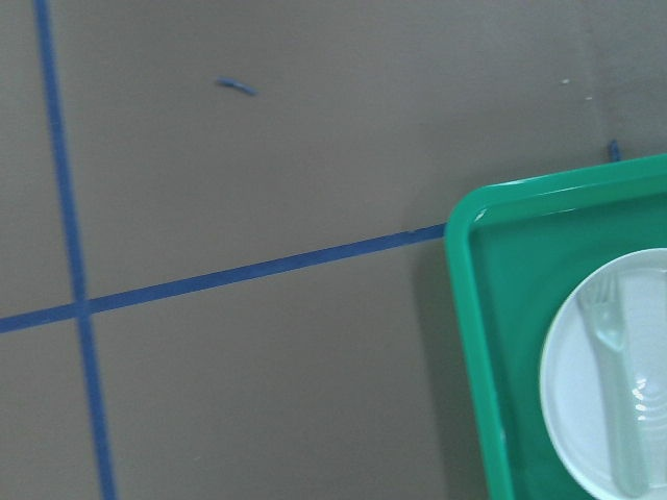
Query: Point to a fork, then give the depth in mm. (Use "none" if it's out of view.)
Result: column 623, row 406, 349 mm
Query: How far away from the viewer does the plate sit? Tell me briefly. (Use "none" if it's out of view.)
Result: Around 350 mm.
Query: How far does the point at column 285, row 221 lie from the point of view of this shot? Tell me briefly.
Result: Maybe 370 mm.
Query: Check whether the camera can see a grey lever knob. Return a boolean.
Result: False
